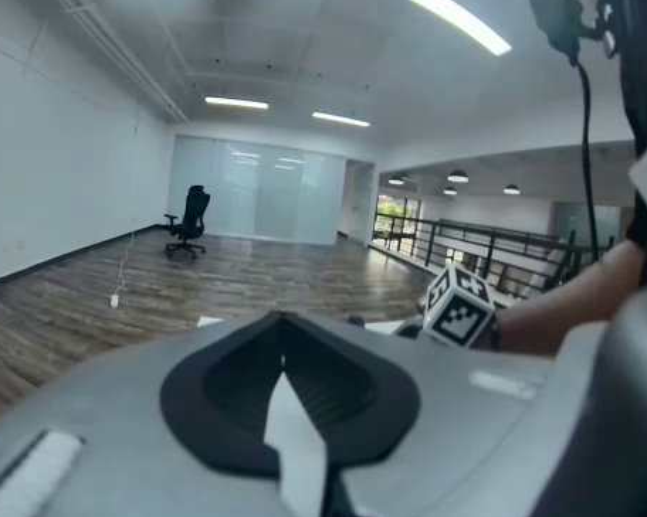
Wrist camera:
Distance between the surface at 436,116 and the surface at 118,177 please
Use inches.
around 227.6 in
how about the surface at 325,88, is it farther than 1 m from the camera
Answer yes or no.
yes
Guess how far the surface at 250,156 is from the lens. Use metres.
around 4.121 m
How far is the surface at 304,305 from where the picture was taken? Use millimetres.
around 2258 mm
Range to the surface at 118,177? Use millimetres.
around 2210 mm
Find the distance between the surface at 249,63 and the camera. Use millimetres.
around 2654 mm
